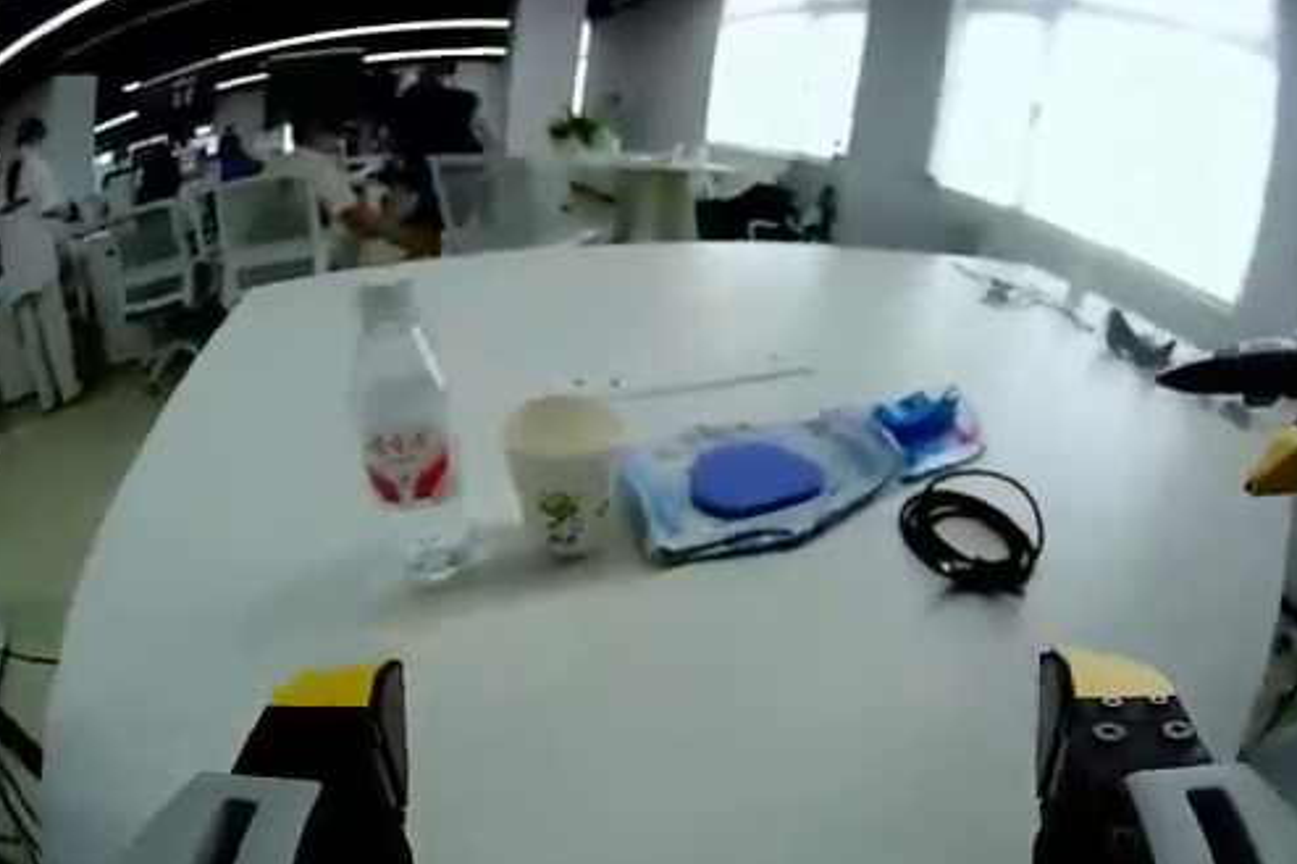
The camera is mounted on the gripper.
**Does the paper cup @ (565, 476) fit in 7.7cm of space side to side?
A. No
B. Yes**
B.

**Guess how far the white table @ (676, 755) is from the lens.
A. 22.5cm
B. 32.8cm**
A.

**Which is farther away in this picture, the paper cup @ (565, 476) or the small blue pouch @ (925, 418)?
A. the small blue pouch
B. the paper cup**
A.

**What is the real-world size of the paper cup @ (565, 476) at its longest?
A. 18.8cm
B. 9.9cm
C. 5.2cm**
B.

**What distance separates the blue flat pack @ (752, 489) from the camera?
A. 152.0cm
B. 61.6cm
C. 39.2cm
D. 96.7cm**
C.

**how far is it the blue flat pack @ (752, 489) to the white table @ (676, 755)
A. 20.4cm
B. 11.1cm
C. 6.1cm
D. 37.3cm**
A.

